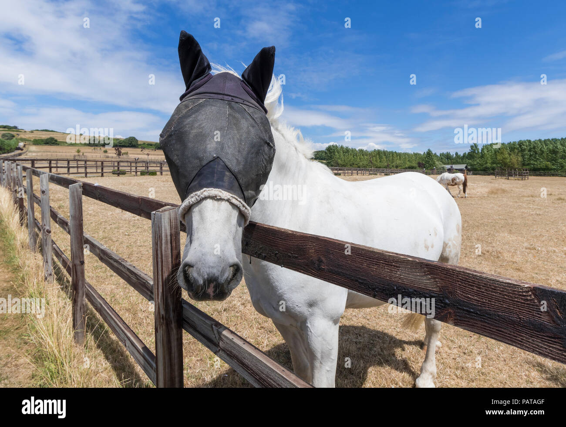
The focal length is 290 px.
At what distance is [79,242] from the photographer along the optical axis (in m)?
3.61

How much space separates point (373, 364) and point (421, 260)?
138 inches

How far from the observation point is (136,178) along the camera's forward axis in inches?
1074

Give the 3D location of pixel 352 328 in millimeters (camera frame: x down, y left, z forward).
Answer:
(1867, -1133, 4781)

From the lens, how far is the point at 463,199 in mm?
19938

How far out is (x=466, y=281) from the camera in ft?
2.97

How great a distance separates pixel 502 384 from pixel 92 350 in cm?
481

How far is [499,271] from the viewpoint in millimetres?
6625

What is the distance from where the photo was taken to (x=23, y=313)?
14.0ft

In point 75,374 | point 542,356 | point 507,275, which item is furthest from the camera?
point 507,275

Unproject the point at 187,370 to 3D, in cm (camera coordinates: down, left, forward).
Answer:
(189, 115, 355)

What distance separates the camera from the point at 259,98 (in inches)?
70.7

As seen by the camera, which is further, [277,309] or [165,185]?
[165,185]

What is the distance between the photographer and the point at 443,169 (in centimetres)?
7769

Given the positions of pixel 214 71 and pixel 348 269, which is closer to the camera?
pixel 348 269

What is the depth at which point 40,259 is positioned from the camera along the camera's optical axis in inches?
222

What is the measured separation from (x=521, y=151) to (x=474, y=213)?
7607cm

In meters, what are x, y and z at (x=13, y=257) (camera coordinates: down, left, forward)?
(0.93, 5.64, 6.17)

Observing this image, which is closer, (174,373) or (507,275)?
(174,373)

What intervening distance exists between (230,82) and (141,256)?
6851 millimetres

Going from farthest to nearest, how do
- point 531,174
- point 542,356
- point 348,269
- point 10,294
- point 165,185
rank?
point 531,174, point 165,185, point 10,294, point 348,269, point 542,356

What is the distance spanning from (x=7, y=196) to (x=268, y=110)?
11.5 metres

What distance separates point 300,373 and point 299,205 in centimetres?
165
